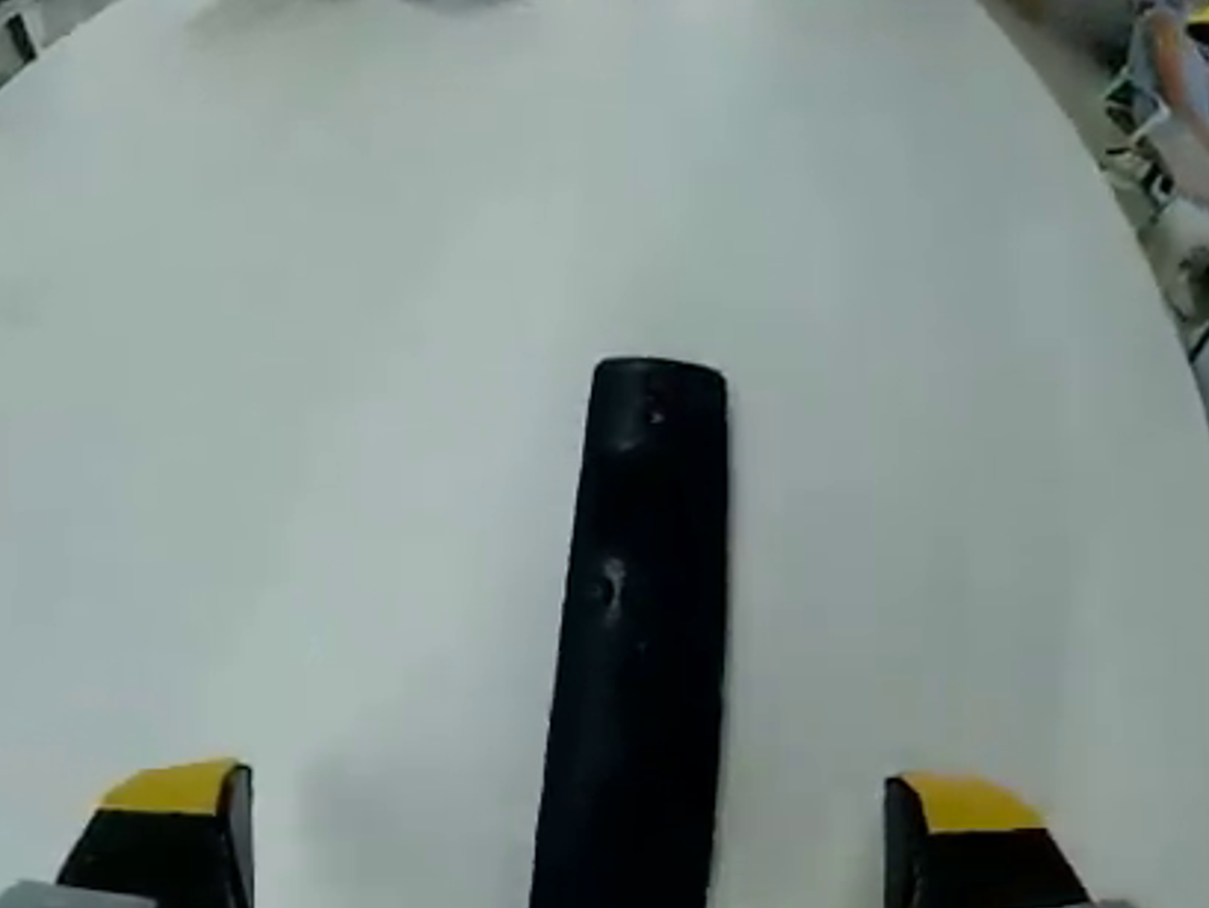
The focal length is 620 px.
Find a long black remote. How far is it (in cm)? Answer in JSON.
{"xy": [634, 752], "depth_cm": 12.3}
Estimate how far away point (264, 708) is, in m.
0.13
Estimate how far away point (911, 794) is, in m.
0.09
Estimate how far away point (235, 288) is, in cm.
19.9
